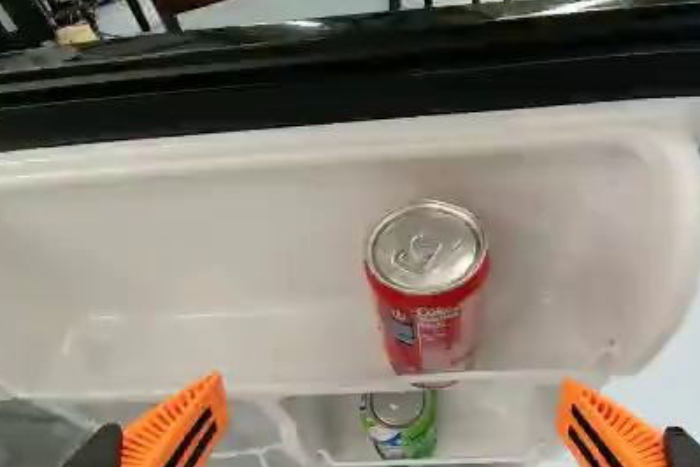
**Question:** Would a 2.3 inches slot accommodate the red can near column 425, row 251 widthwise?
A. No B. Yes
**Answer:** B

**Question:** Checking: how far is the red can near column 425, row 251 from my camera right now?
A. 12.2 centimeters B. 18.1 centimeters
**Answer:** B

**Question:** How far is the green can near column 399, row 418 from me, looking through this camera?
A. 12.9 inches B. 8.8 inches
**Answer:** A

